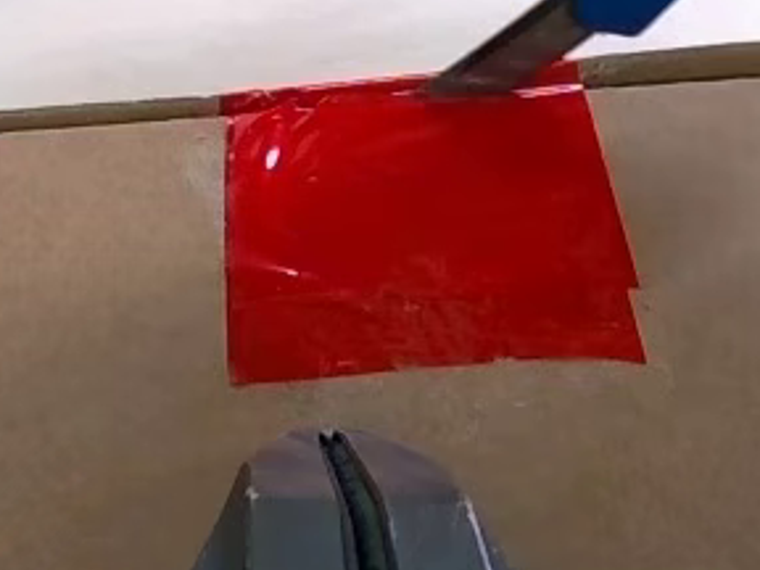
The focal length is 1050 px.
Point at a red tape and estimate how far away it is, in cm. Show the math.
Location: (410, 228)
Opposite edges: (228, 235), (616, 212)
Size in the image = sqrt((616 - 228)^2 + (235 - 212)^2) = 389 px
True size: about 4.8 cm
Distance = focal length * true size / size in the image = 1050 * 4.8 / 389 = 13.0 cm
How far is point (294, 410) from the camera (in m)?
0.114
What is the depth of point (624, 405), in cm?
11.6
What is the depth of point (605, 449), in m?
0.112
